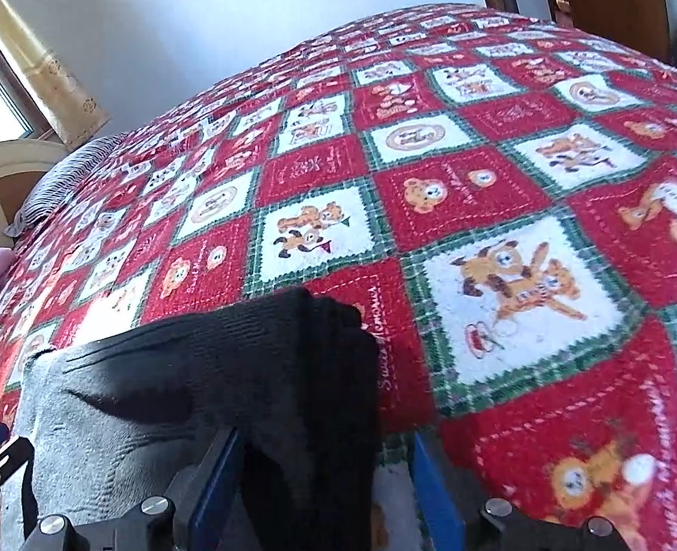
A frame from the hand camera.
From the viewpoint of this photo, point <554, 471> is 8.8cm away.
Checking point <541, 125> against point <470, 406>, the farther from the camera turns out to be point <541, 125>.
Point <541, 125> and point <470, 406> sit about 24.2cm from each other.
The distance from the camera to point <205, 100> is 94.3cm.
